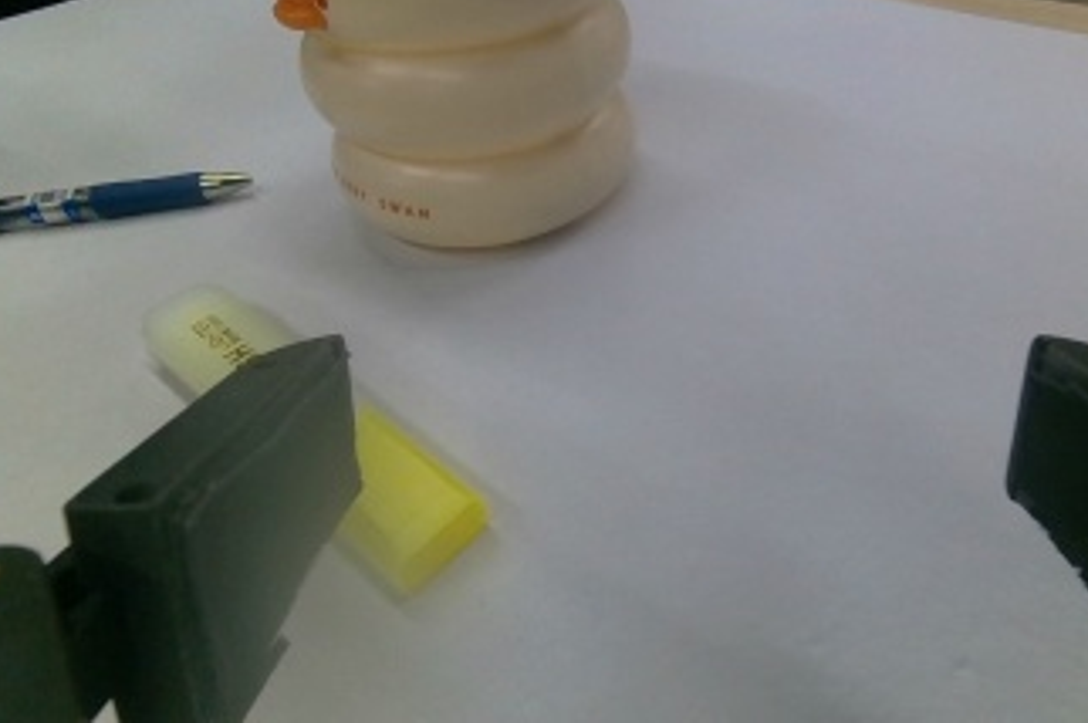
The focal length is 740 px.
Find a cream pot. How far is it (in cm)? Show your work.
Pixel: (464, 72)
Edge pixels: (305, 79), (620, 79)
Size in the image = 620 - 305 = 315 px
Physical size ≈ 8.9 cm
Depth = focal length × physical size / size in the image = 740 × 8.9 / 315 = 20.9 cm
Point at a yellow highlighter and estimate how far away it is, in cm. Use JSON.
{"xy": [413, 508], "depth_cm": 14.8}
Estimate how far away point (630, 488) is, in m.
0.165
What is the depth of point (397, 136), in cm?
20.4
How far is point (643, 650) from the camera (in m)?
0.137
